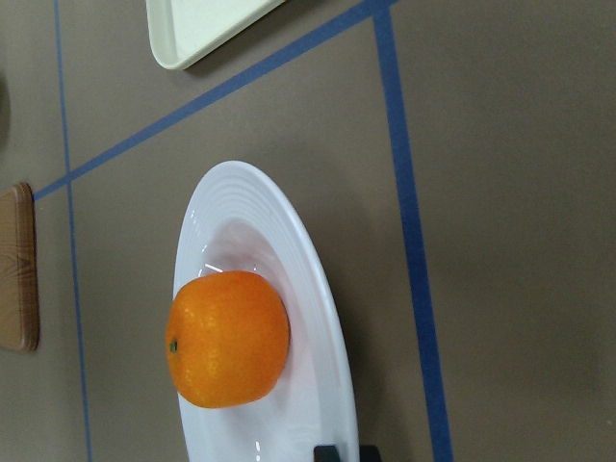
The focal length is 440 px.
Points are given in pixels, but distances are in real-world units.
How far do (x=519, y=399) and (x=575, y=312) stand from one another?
44 mm

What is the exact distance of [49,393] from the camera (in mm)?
530

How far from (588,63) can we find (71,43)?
494mm

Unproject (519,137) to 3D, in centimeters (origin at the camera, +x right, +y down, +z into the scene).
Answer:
(8.7, -3.8, 18.5)

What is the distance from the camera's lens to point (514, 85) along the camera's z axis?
18.5 centimetres

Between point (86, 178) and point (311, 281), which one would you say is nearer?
point (311, 281)

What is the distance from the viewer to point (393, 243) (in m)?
0.223

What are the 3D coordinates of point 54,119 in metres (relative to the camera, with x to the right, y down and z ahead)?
(-0.292, -0.126, 0.509)

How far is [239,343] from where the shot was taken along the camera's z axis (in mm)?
207

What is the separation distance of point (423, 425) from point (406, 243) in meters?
0.087

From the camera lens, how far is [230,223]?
23.4 centimetres

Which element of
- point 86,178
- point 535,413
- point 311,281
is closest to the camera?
point 311,281

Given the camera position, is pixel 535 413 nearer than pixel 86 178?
Yes

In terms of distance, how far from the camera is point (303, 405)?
0.711 ft

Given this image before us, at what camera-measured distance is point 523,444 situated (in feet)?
0.602

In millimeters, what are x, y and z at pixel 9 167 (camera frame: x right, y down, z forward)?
(-419, -86, 620)

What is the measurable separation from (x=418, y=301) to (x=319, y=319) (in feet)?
0.242

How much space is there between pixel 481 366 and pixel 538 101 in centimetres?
11.4

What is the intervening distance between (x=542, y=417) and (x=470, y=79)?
0.145m

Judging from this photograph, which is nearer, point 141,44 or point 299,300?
point 299,300

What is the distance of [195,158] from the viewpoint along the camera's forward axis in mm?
332

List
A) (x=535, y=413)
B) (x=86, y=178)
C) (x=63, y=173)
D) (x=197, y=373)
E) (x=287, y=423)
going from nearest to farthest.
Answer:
1. (x=535, y=413)
2. (x=197, y=373)
3. (x=287, y=423)
4. (x=86, y=178)
5. (x=63, y=173)

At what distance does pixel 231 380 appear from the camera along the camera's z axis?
0.208 m
